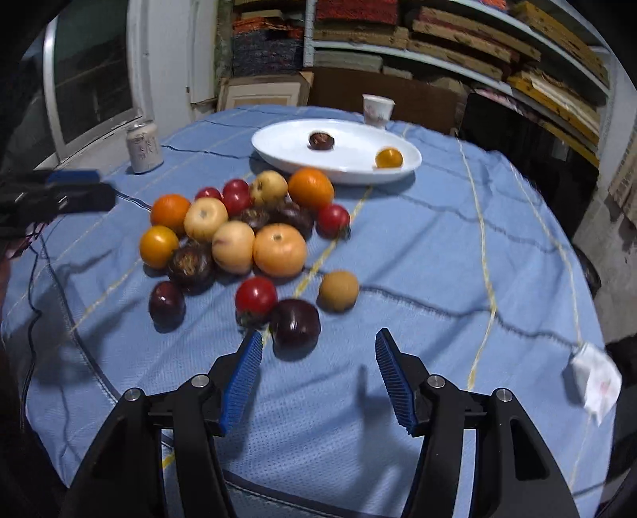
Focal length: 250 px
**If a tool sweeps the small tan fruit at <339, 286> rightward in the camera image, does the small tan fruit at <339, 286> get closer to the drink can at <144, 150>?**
no

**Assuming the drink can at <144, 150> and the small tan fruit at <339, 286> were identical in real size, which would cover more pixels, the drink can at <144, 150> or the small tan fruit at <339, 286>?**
the small tan fruit

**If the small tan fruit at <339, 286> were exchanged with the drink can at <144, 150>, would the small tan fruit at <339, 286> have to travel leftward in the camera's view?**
yes

